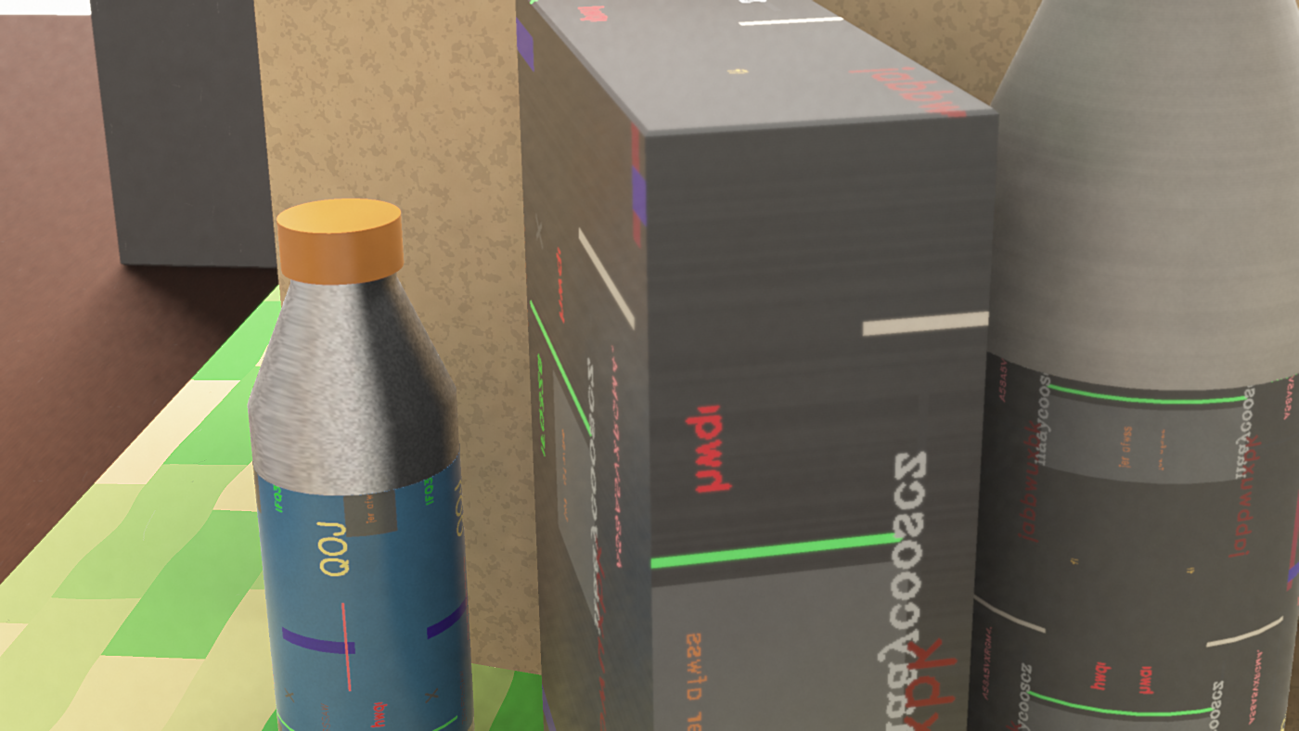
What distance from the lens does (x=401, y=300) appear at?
1.523 feet

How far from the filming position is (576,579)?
43.2 centimetres

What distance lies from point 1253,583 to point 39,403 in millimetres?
2356

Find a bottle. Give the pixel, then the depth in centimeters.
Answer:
(359, 488), 45.8 centimeters

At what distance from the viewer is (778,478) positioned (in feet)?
1.100

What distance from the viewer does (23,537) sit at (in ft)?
7.061

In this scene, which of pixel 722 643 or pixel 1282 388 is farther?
pixel 1282 388

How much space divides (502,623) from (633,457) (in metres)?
0.225

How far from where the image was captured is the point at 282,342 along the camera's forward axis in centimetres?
46.0

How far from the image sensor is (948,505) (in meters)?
0.344

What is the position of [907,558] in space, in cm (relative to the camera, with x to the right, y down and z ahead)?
(4.8, 3.6, 34.7)

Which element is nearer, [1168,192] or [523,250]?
[1168,192]

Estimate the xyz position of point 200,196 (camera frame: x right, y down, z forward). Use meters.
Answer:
(-0.726, -0.274, 3.047)

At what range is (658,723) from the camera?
1.141ft

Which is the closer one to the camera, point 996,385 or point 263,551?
point 996,385

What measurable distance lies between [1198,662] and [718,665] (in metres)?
0.106

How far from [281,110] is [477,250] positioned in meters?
0.067

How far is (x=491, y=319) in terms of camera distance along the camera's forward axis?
20.62 inches
